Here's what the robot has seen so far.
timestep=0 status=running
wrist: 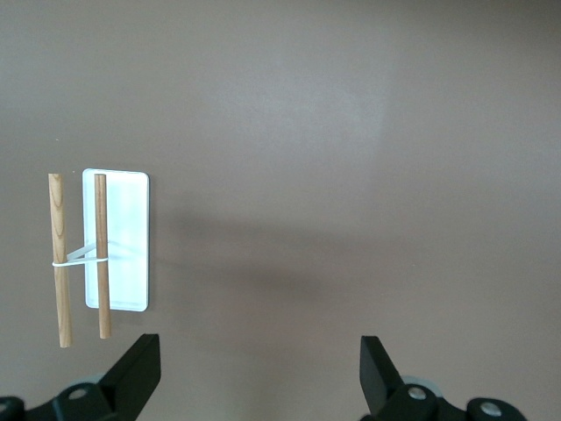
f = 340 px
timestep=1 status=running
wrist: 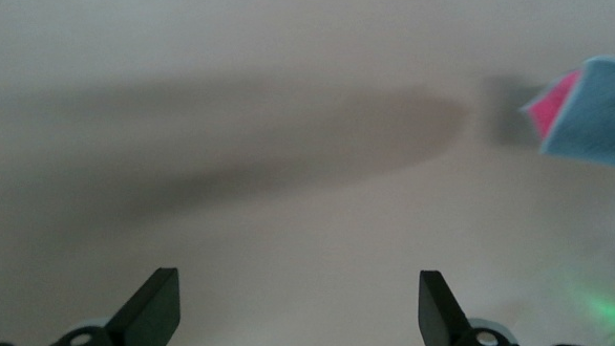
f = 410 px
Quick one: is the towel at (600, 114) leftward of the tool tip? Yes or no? No.
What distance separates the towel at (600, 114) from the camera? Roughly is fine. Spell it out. Four hundred twenty-seven millimetres.
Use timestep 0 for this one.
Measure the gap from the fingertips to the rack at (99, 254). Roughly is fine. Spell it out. Three hundred eighty-eight millimetres.
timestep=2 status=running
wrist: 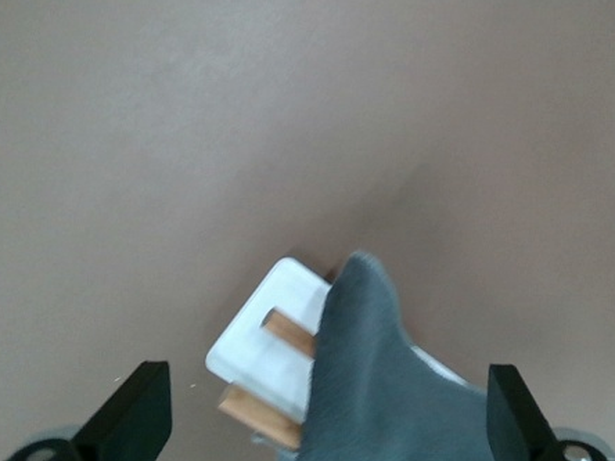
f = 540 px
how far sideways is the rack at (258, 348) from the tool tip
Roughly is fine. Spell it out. Seventy-four millimetres to the left.
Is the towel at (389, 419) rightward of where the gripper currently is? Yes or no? Yes.
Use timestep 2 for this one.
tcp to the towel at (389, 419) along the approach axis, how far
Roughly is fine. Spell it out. One hundred forty-two millimetres.
